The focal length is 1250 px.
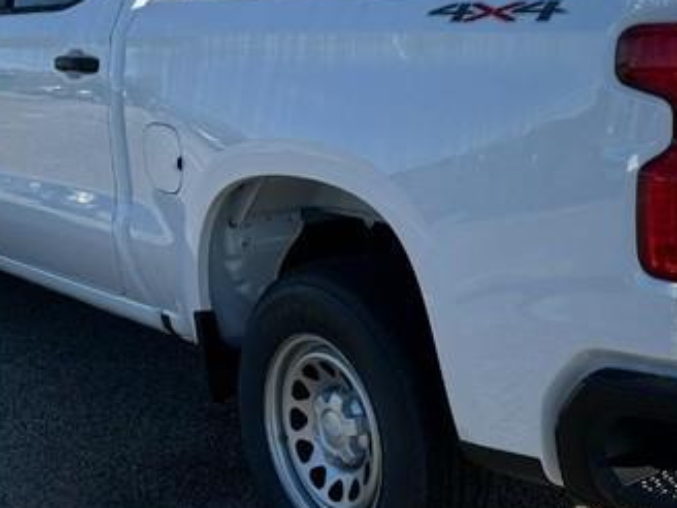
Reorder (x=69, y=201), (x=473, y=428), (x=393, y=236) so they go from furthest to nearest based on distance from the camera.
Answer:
1. (x=69, y=201)
2. (x=393, y=236)
3. (x=473, y=428)

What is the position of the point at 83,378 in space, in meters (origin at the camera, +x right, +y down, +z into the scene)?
(-1.00, 0.49, 5.24)

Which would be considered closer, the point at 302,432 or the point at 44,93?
the point at 302,432

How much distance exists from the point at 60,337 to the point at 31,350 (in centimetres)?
20

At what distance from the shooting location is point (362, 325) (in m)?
3.00

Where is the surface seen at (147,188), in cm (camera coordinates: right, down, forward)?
(-57, -20, 387)

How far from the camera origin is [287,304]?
326 centimetres

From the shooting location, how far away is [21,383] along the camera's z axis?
5217 mm

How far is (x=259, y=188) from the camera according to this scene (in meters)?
3.51

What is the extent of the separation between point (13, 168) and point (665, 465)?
2.96 metres

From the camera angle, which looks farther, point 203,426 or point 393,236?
point 203,426

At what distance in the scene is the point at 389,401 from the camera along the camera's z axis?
117 inches

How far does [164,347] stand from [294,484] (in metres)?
2.22

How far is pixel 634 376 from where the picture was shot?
2431mm

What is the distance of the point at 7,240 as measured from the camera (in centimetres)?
492

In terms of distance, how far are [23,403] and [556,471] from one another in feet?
9.32

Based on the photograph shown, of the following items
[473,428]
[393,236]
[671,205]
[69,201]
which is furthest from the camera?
[69,201]

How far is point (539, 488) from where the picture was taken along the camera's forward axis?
3.89 metres

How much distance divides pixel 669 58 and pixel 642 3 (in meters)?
0.12

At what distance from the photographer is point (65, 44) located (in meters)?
4.21

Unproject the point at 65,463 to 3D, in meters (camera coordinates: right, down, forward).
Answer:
(-0.89, 0.68, 4.35)

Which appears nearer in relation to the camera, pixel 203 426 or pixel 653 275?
pixel 653 275

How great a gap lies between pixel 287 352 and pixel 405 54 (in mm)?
947
